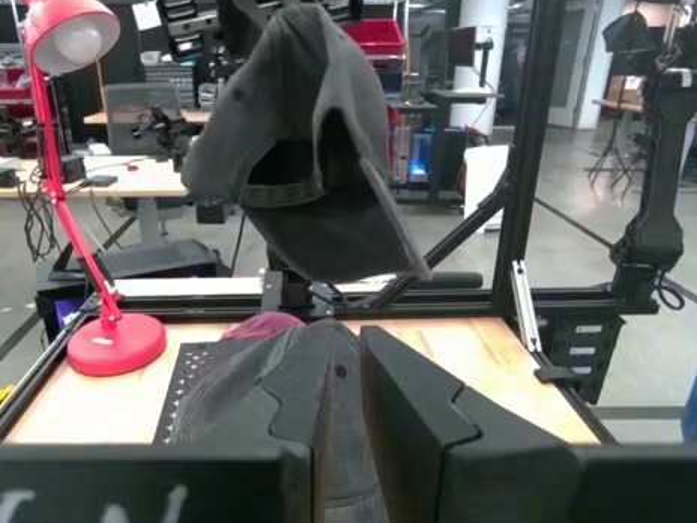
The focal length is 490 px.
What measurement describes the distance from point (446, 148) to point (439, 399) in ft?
13.094

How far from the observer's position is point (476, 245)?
3520 mm

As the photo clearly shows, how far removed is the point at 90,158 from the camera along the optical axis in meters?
2.267

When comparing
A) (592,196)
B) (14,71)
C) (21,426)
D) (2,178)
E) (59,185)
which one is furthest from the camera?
(592,196)

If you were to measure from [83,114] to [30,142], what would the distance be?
127.0 centimetres

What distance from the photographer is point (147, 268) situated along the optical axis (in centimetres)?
139.9

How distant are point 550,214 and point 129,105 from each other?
10.775ft

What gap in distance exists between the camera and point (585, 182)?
16.706 ft

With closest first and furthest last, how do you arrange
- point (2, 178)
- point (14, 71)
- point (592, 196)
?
point (2, 178) → point (14, 71) → point (592, 196)

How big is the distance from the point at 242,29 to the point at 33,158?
99.82 inches

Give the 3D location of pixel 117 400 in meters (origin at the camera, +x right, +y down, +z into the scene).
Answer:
(-0.316, 0.190, 0.635)

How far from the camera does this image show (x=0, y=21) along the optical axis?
338.8cm

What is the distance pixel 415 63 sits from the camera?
12.536 ft

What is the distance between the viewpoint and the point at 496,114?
4.272 meters

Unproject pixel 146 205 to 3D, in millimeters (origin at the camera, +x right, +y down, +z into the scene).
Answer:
(-961, -267, 2229)

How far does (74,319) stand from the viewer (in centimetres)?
77.5

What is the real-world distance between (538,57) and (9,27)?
4154mm

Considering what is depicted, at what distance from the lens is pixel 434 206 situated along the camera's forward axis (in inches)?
161.77

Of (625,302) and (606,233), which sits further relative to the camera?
(606,233)

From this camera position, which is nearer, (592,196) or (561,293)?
(561,293)

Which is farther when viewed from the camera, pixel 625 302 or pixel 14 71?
pixel 14 71

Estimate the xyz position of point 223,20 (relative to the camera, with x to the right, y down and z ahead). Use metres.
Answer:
(-0.111, -0.211, 0.418)

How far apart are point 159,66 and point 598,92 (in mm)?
4245
